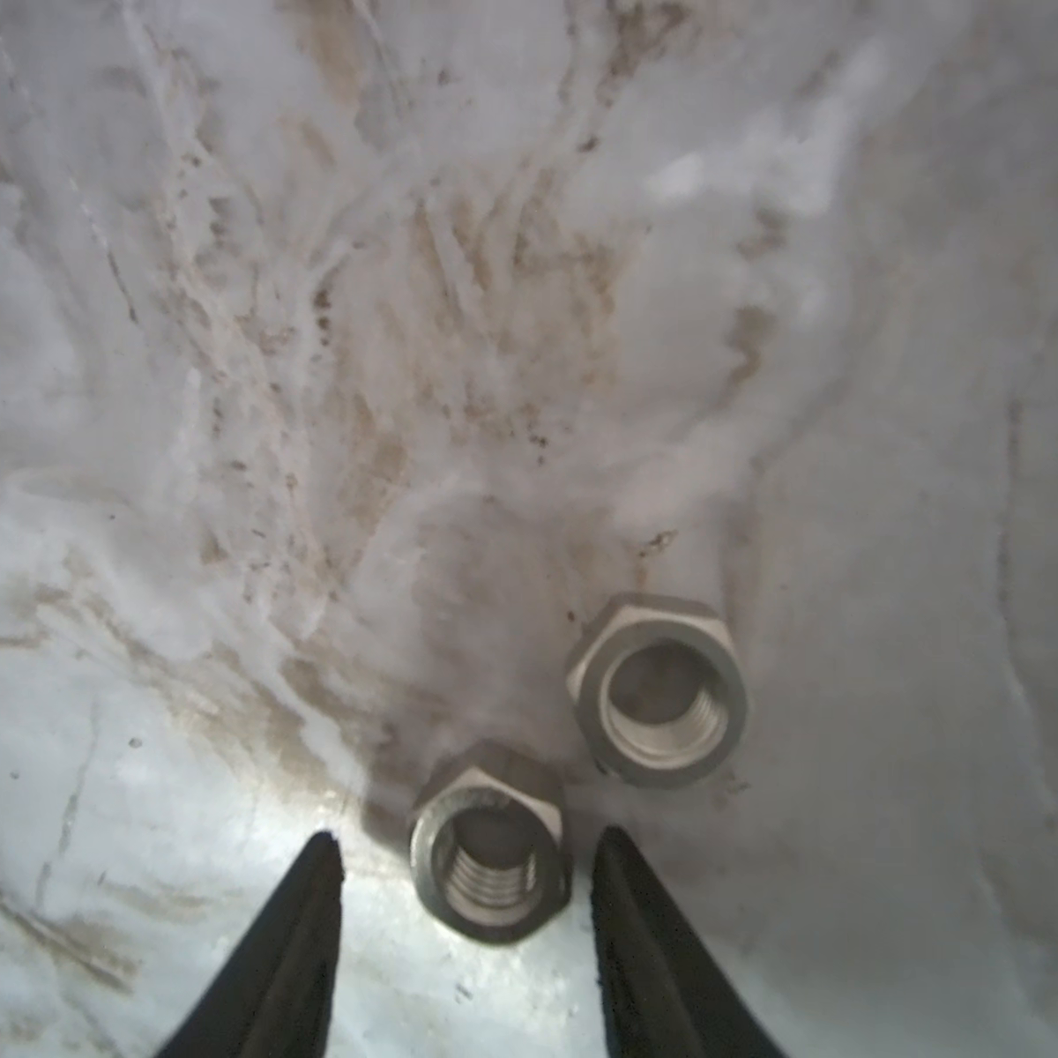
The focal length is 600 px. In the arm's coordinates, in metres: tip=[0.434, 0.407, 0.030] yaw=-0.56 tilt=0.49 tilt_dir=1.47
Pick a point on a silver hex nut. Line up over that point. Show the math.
Silver hex nut: at (490, 847)
Spot straight below the gripper: (467, 856)
Offset right in the image ~ 0.004 m
Offset up in the image ~ 0.000 m
Image right, in the arm's axes = (cos(yaw), sin(yaw)) = (cos(-0.56), sin(-0.56)) = (0.847, -0.531)
Image up, in the arm's axes = (-sin(yaw), cos(yaw)) = (0.531, 0.847)
Move = offset right * image right + offset up * image up = 0.004 * (0.847, -0.531) + 0.000 * (0.531, 0.847) = (0.003, -0.002) m
Goal = tip + move = (0.434, 0.407) + (0.003, -0.002) = (0.437, 0.405) m
Distance to move = sqrt(0.003**2 + (-0.002)**2) = 0.004 m
Lined up to begin with (within 0.02 m)? 0.004 < 0.02, so yes
